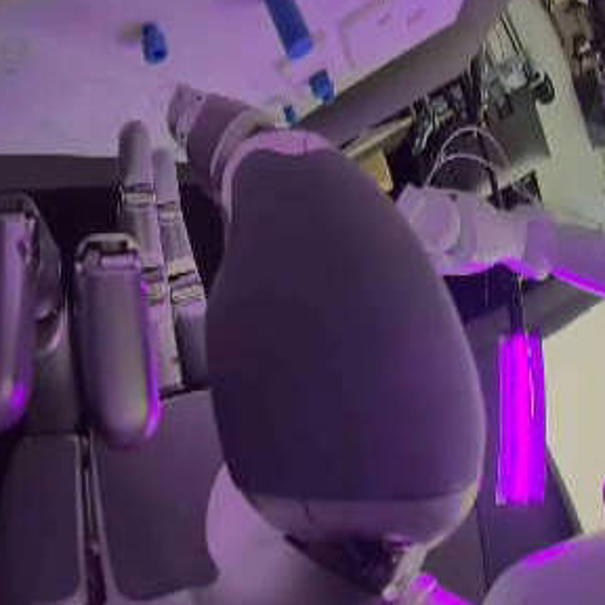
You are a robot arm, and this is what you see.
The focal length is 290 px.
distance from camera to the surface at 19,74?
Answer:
7.3cm.
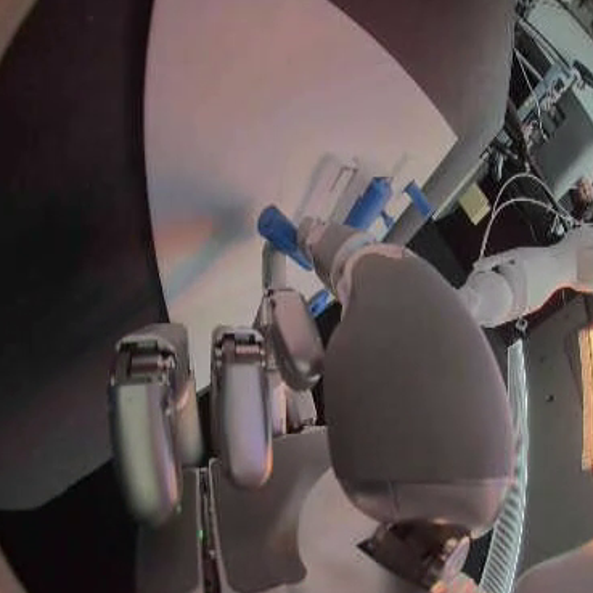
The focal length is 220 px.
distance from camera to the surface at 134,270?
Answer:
10.2cm.
